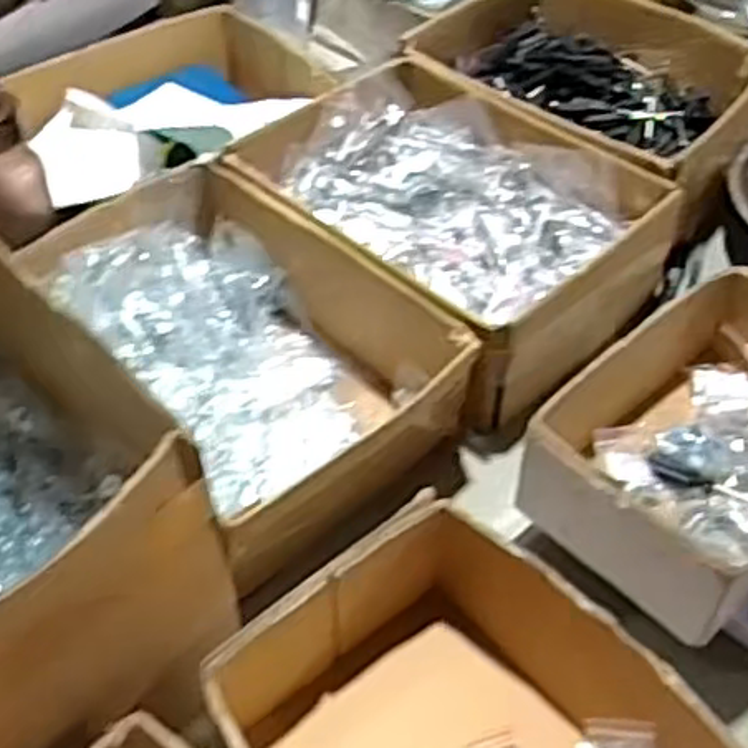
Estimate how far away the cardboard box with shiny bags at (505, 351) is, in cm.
89.1
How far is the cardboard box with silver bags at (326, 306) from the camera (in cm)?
78.3
